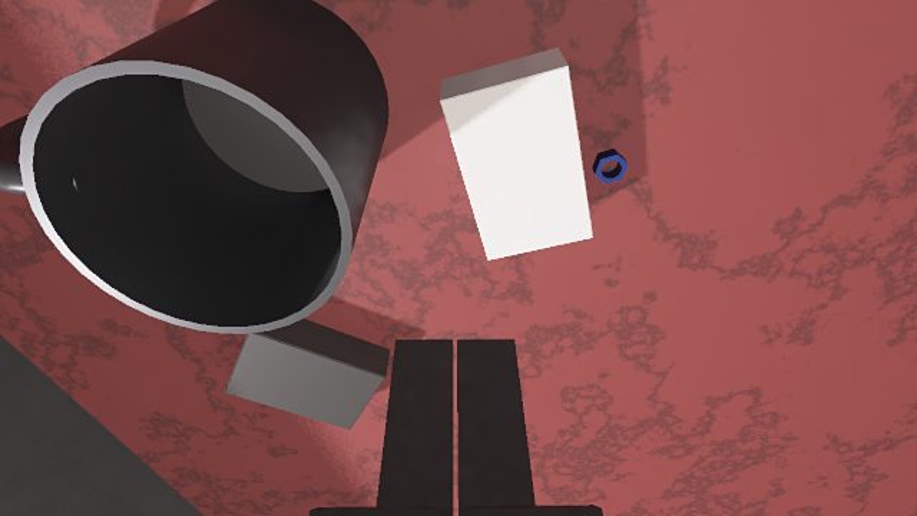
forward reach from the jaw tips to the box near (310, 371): 4.0 in
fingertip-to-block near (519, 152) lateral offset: Right: 1.0 in
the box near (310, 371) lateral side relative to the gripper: Left
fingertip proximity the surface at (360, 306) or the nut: The nut
